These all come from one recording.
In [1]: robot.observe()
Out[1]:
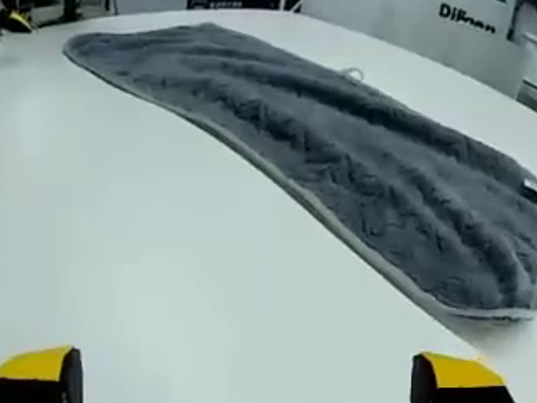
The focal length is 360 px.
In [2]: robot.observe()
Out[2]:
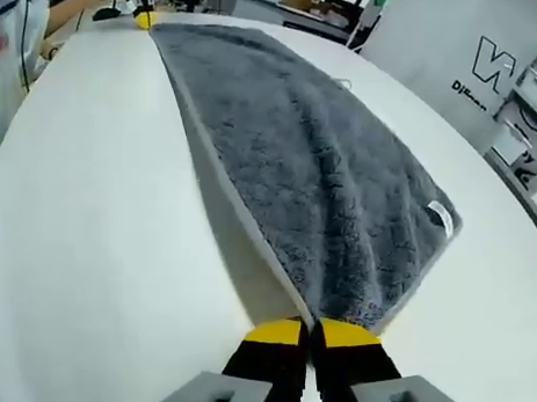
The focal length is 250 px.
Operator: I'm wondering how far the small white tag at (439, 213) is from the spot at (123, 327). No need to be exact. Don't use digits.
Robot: Thirty-two centimetres
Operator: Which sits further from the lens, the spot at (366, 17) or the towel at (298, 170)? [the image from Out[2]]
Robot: The spot at (366, 17)
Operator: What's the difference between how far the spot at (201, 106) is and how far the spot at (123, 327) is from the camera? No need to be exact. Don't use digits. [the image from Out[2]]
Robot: Fourteen centimetres
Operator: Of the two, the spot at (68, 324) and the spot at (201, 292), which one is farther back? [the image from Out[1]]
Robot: The spot at (201, 292)
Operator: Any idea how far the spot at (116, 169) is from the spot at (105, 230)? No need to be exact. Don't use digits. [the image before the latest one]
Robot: Seven centimetres
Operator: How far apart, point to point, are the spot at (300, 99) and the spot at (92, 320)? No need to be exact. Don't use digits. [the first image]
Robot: Thirty-three centimetres
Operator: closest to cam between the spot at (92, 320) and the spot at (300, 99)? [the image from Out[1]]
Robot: The spot at (92, 320)
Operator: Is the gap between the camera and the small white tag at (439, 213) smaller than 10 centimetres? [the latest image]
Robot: No
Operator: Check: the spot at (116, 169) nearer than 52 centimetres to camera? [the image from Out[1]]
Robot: Yes
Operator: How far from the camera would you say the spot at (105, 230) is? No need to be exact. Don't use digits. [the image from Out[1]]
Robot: Twenty-one centimetres
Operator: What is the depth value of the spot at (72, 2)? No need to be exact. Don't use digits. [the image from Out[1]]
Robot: Seventy-seven centimetres
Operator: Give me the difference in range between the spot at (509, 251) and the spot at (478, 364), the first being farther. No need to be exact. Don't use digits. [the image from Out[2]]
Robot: Fifteen centimetres
